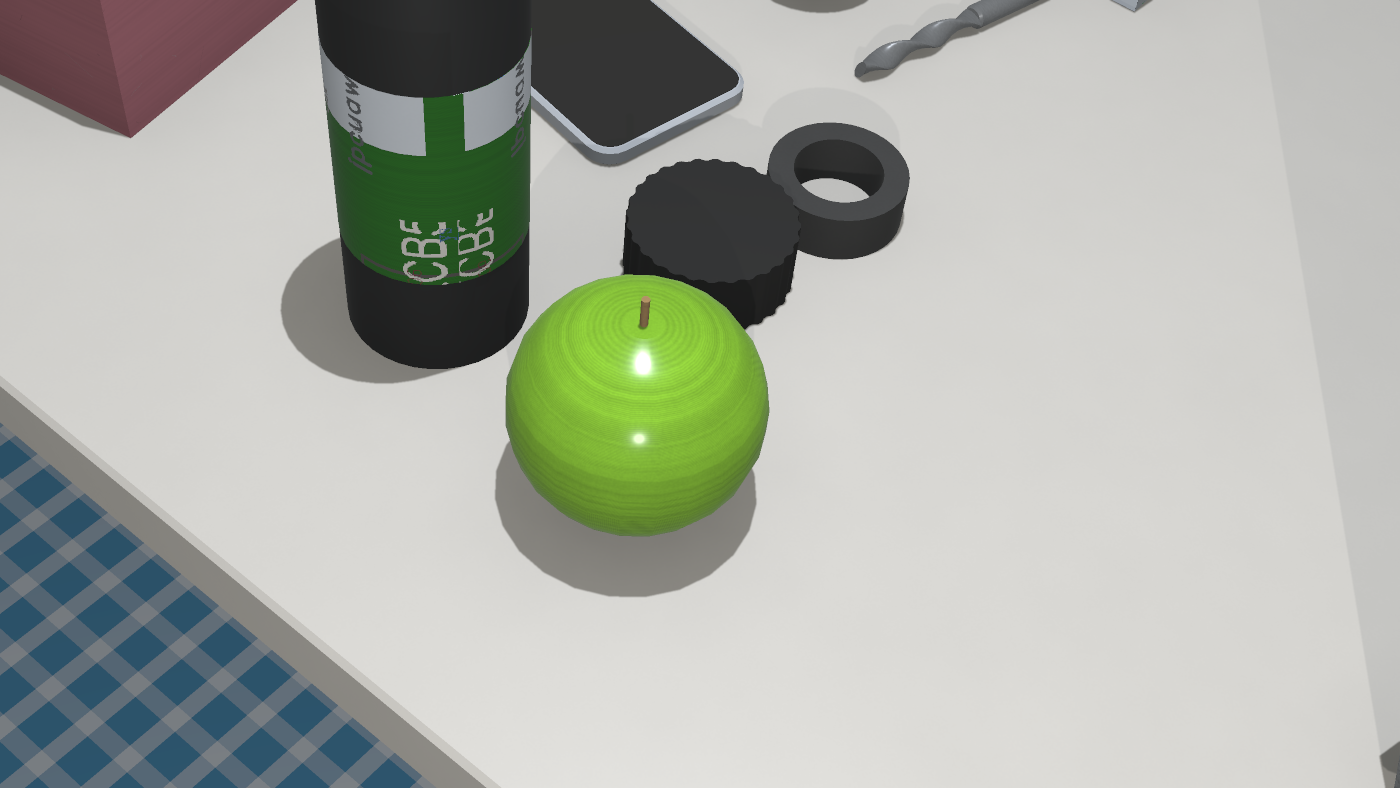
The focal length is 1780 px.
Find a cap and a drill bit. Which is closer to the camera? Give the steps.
Cap: pixel (715, 234), depth ≈ 59.1 cm
Drill bit: pixel (939, 33), depth ≈ 69.7 cm
Comparison: 59.1 < 69.7
Closer: cap
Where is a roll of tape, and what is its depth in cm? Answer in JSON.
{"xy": [853, 166], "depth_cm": 64.2}
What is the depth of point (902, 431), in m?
0.575
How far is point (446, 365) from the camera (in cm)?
57.6
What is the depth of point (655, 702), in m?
0.505
